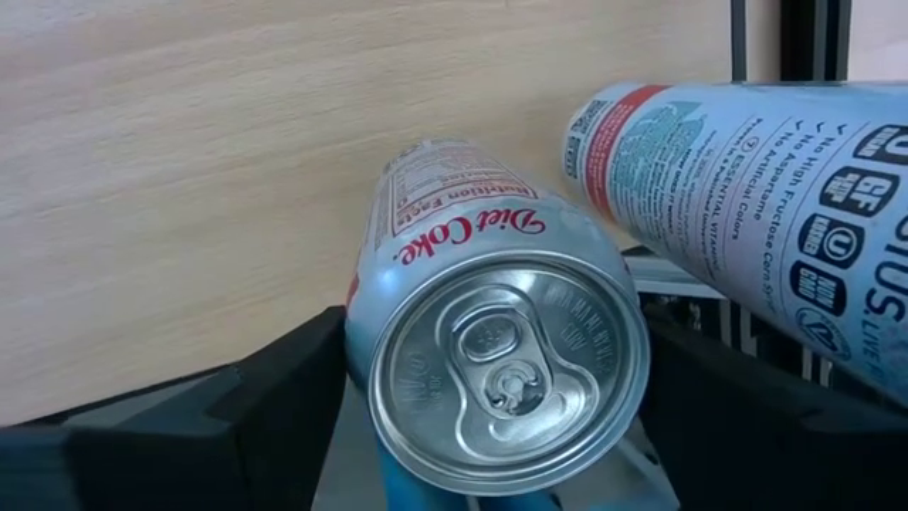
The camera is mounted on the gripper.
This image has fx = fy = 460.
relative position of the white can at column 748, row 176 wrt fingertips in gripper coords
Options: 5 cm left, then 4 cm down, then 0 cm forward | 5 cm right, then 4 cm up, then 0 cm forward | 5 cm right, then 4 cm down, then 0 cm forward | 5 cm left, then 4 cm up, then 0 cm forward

5 cm right, then 4 cm up, then 0 cm forward

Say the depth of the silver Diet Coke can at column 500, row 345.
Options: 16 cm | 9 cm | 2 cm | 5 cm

9 cm

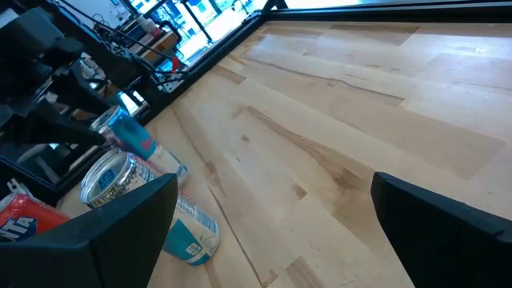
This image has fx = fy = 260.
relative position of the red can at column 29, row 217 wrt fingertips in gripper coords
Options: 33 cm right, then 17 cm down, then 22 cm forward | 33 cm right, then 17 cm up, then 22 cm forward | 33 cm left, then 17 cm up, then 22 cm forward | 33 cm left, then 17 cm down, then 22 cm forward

33 cm left, then 17 cm down, then 22 cm forward

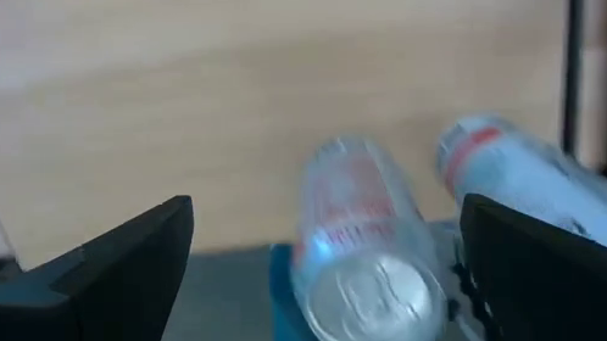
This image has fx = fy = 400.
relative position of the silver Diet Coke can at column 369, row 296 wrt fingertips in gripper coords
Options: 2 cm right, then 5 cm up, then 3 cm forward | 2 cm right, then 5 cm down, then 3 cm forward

2 cm right, then 5 cm down, then 3 cm forward

